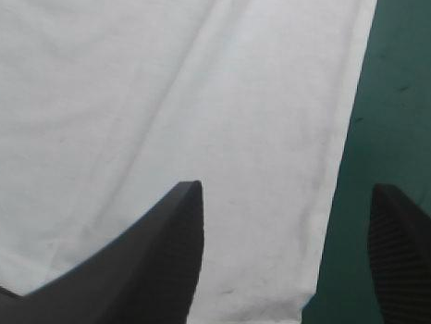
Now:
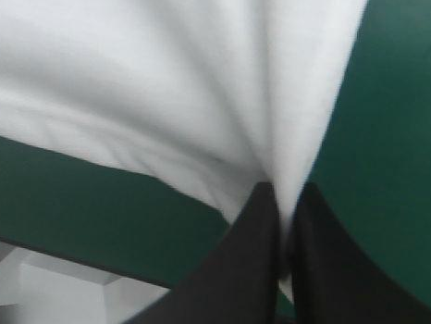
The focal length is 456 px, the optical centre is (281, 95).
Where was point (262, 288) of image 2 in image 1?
on the gripper
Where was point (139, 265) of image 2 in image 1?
out of view
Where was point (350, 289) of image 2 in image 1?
on the gripper
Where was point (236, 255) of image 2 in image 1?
on the gripper
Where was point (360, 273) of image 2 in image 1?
on the gripper
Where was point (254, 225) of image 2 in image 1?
on the gripper
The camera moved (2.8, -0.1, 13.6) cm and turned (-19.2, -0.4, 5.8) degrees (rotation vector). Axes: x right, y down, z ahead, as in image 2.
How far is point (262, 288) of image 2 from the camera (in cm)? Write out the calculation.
Match in image 1: it moves with the camera, so can't triangulate
Depth by eye ~ 7.3 cm
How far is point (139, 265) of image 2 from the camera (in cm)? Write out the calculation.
Match in image 1: out of view, so can't triangulate
Depth by eye ~ 18.9 cm
